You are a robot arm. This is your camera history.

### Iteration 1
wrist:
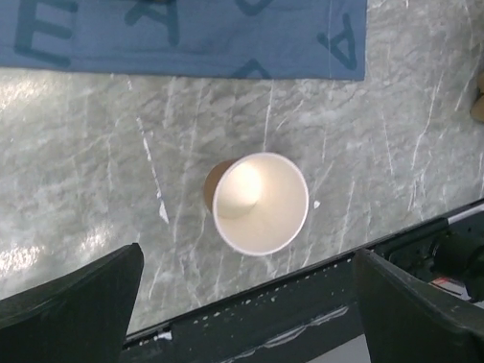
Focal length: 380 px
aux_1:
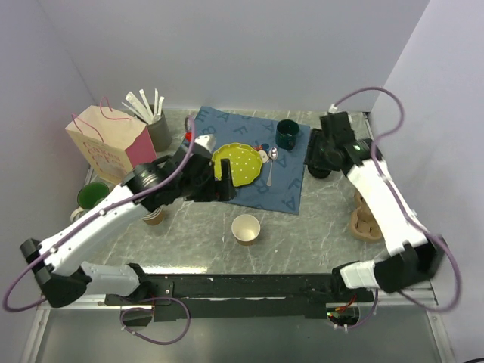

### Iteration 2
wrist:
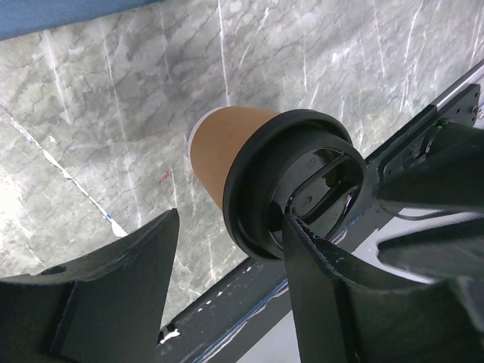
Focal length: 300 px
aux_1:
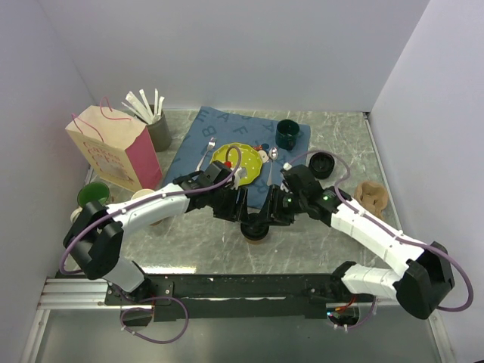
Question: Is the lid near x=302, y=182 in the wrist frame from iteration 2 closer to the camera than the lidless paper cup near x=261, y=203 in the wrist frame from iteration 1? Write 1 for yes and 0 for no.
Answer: 1

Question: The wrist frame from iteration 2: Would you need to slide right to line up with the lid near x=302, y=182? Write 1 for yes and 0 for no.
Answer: 1

